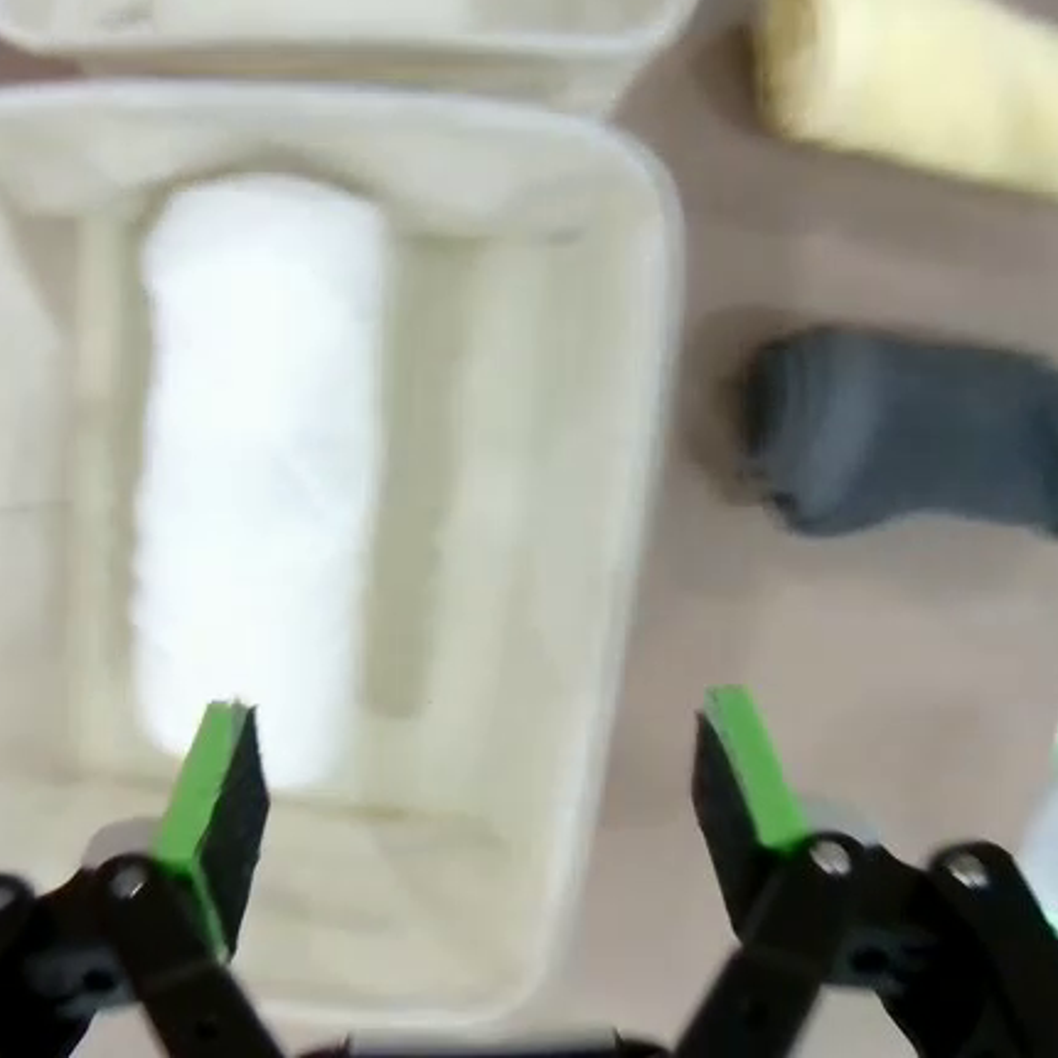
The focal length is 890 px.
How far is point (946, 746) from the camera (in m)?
0.413
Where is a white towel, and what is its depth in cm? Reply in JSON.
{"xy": [259, 471], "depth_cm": 28.8}
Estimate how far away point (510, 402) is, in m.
0.364
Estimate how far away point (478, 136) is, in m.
0.230
